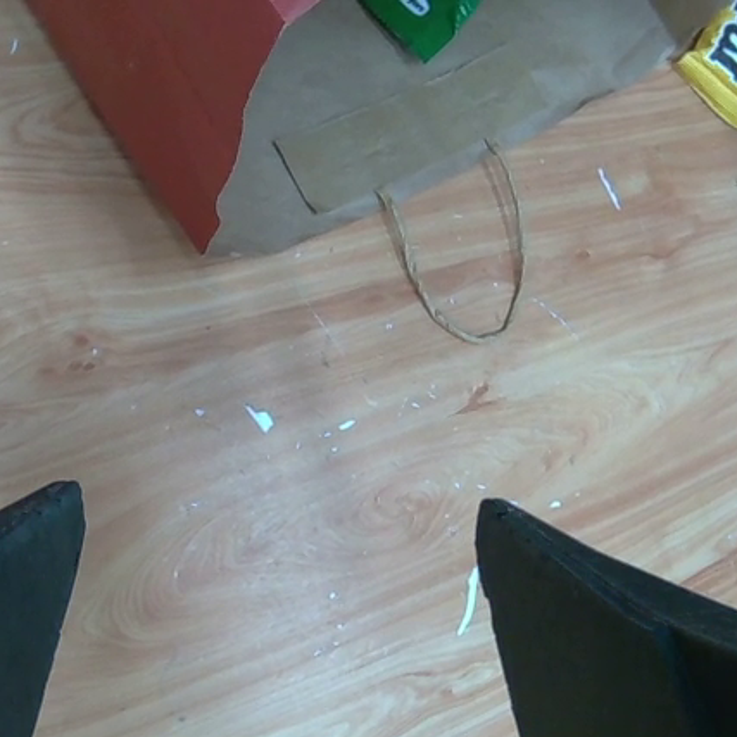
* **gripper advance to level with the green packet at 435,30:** 291 millimeters.
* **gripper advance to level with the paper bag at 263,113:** 234 millimeters.
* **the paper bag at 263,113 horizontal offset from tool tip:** 13 millimeters to the left.
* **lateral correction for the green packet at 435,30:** 74 millimeters to the right.
